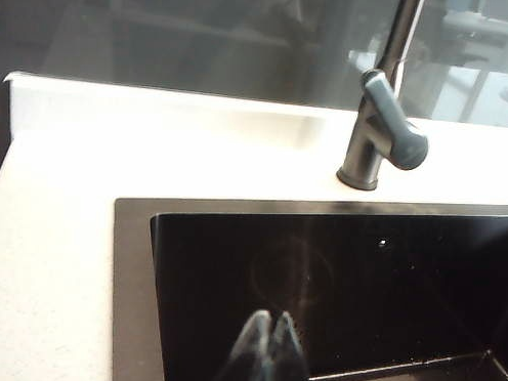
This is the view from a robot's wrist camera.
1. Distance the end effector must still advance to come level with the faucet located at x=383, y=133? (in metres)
0.33 metres
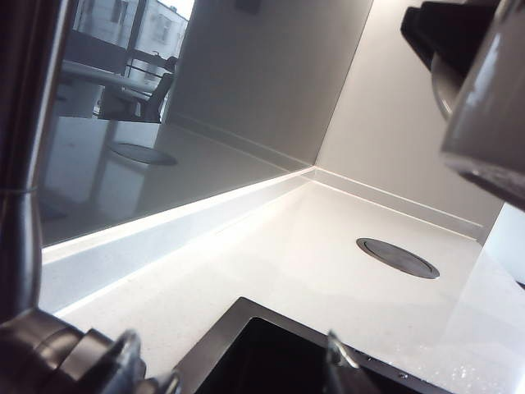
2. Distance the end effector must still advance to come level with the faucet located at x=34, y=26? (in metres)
0.10 metres
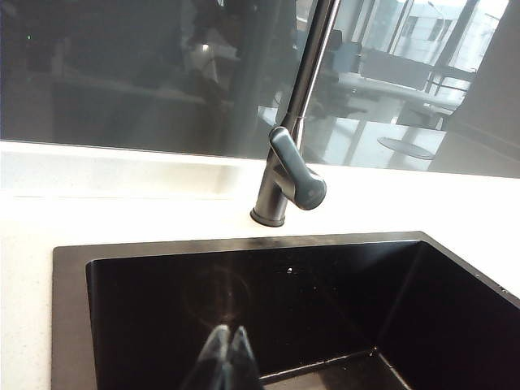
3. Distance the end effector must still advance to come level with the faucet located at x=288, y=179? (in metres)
0.31 metres
